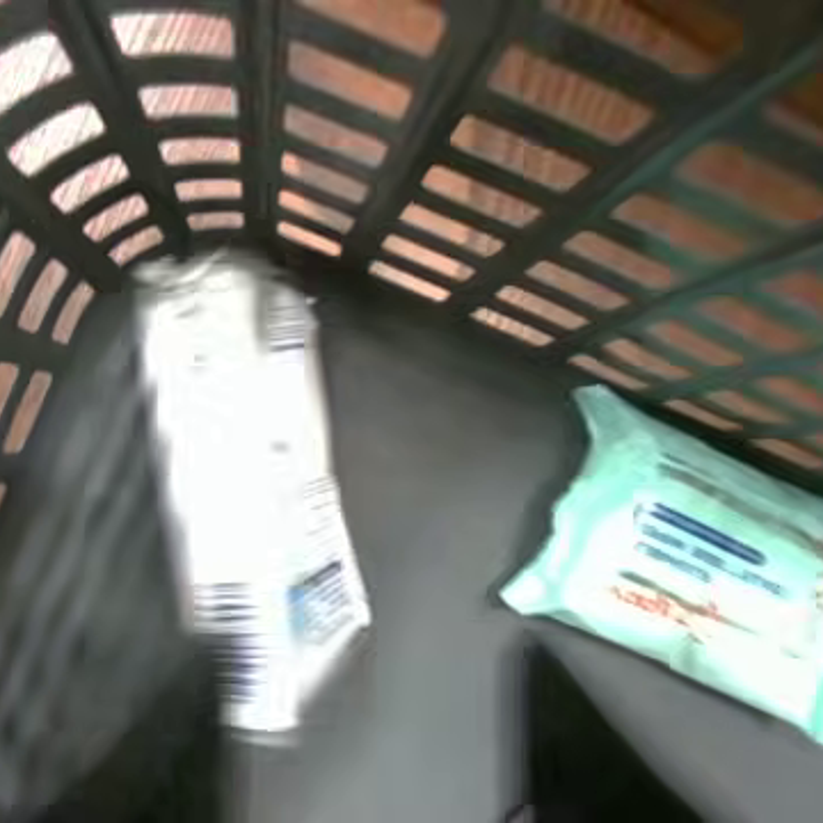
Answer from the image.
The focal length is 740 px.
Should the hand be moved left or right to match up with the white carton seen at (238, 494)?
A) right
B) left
B
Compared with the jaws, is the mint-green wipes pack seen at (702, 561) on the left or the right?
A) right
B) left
A
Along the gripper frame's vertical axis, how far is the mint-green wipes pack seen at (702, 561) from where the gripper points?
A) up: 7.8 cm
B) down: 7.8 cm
B
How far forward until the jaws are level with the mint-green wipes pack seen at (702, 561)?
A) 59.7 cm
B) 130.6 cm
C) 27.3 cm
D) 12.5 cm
D
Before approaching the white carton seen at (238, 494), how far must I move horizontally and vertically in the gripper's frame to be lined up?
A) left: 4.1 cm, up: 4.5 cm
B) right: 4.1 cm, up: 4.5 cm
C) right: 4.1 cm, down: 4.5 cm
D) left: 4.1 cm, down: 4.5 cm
D
